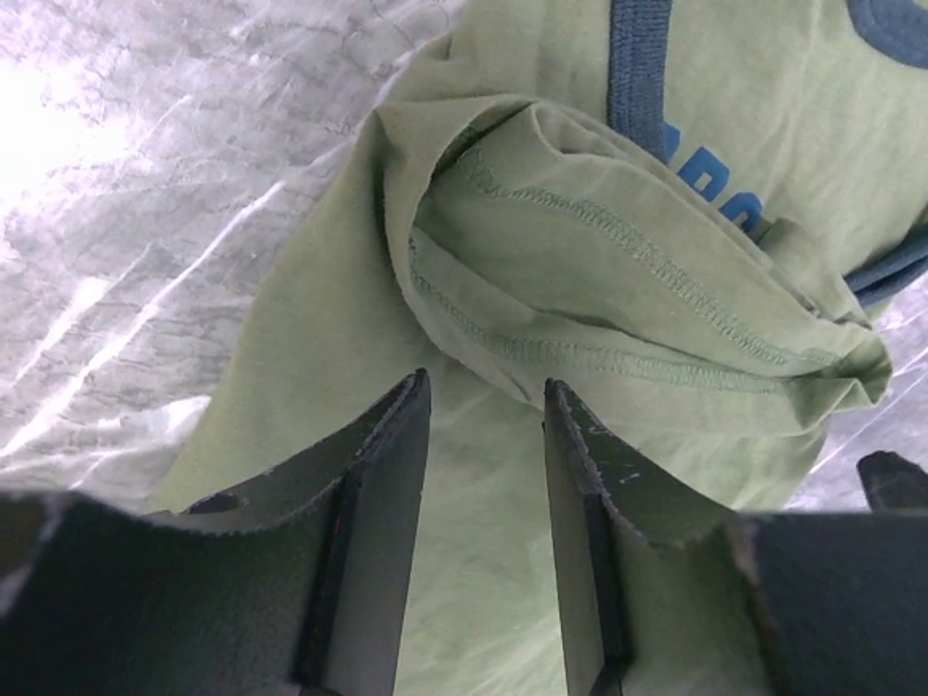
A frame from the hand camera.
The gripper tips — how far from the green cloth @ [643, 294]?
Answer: Distance is 2.6 inches.
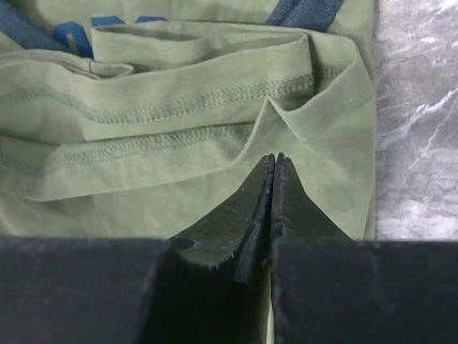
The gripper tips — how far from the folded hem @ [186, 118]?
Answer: Distance is 2.1 inches.
